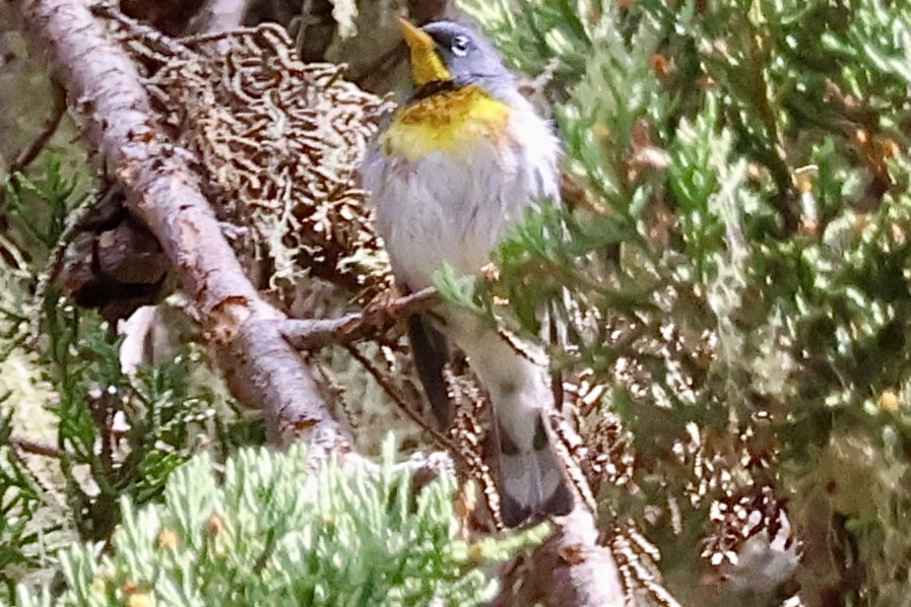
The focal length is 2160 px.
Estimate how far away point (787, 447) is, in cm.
30.8
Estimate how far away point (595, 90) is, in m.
0.307
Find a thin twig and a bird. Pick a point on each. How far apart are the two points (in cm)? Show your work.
Thin twig: at (3, 192), depth ≈ 43.7 cm
Bird: at (459, 225), depth ≈ 44.1 cm
Gap in the image plane ≈ 9.3 cm
Depth gap = 44.1 - 43.7 = 0.4 cm
Distance = √(gap in the image plane² + depth gap²) = √(9.3² + 0.4²) = 9.3 cm
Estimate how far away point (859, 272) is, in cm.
30.2
